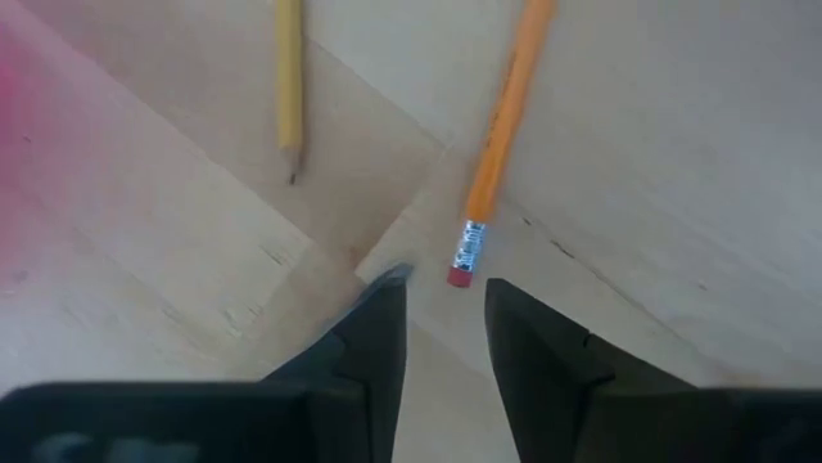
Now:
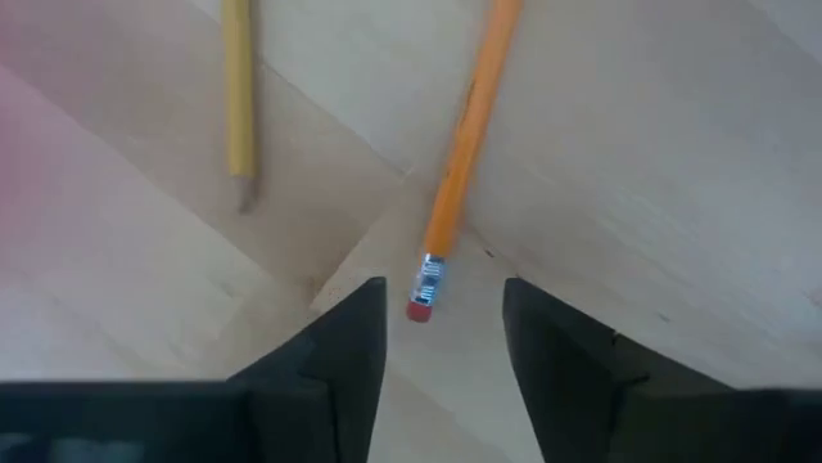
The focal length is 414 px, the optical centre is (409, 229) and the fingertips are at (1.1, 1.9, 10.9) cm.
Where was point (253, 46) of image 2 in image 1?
[302, 26]
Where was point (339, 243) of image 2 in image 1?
[382, 214]
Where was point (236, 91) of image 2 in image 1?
[286, 67]
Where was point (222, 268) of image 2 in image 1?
[270, 236]
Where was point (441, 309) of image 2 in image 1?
[481, 274]
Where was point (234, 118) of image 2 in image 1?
[283, 93]
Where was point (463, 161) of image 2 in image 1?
[502, 133]
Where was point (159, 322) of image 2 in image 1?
[212, 288]
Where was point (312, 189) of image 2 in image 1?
[356, 161]
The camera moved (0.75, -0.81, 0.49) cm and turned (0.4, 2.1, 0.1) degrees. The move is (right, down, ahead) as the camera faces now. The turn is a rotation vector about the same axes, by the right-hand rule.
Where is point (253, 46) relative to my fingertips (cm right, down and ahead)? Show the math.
Match in image 1: (302, 26)
Lens distortion: small
Corrected for the turn = (302, 26) rotated by (-0.4, -2.1, -0.1) degrees = (286, 28)
Parallax in x = 286 - 253 = 33 px
Pixels from centre = 286 - 409 = -123 px
Depth = (focal length * move right - pixels from centre * move ahead) / parallax = (414 * 0.75 - (-123) * 0.49) / 33 = (310.5 - (-60.27)) / 33 = 370.77 / 33 = 11.2 cm
Right of the camera = (x - centre x) * depth / focal length = (253 - 409) * 11.2 / 414 = -4.2 cm
Down from the camera = (y - centre y) * depth / focal length = (46 - 229) * 11.2 / 414 = -5.0 cm
From the fingertips = (right, down, depth) - fingertips = (-4.2, -5.0, 11.2) - (1.1, 1.9, 10.9) = (-5.3, -6.9, 0.3) cm
Is that point where the fingertips would close? no
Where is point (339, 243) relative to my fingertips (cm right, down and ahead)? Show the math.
Match in image 1: (382, 214)
Lens distortion: small
Corrected for the turn = (382, 214) rotated by (-0.4, -2.1, -0.1) degrees = (367, 217)
Parallax in x = 367 - 339 = 28 px
Pixels from centre = 367 - 409 = -42 px
Depth = (focal length * move right - pixels from centre * move ahead) / parallax = (414 * 0.75 - (-42) * 0.49) / 28 = (310.5 - (-20.58)) / 28 = 331.08 / 28 = 11.8 cm
Right of the camera = (x - centre x) * depth / focal length = (339 - 409) * 11.8 / 414 = -2.0 cm
Down from the camera = (y - centre y) * depth / focal length = (243 - 229) * 11.8 / 414 = 0.4 cm
From the fingertips = (right, down, depth) - fingertips = (-2.0, 0.4, 11.8) - (1.1, 1.9, 10.9) = (-3.1, -1.5, 0.9) cm
Is that point where the fingertips would close? maybe
